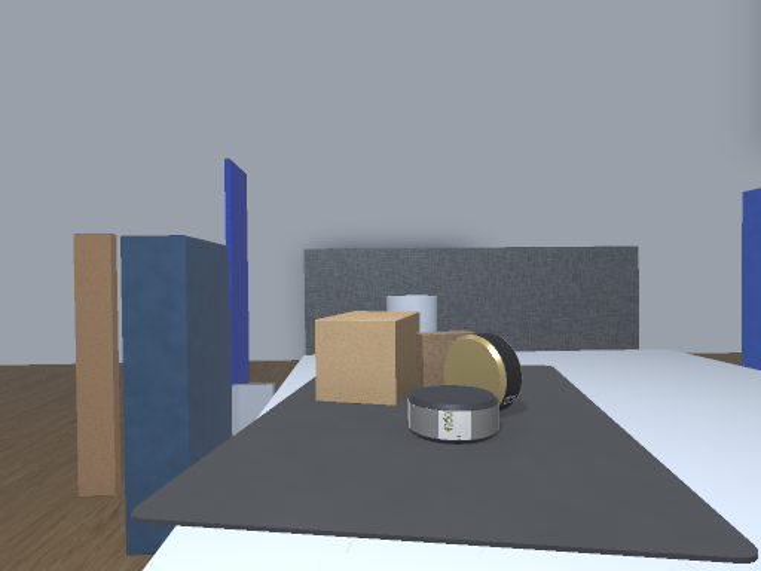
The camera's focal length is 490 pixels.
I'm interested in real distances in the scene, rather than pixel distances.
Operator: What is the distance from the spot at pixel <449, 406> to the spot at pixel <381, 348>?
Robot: about 15.1 cm
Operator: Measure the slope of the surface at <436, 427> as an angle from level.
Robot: about 90 degrees
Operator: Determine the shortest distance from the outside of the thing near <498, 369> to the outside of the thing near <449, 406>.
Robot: about 0.9 cm
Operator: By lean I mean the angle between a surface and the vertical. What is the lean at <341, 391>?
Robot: about 0 degrees
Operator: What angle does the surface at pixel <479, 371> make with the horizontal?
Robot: about 90 degrees
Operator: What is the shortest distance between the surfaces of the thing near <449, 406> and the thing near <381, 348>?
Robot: about 6.3 cm
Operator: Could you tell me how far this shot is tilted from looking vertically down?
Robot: about 89 degrees
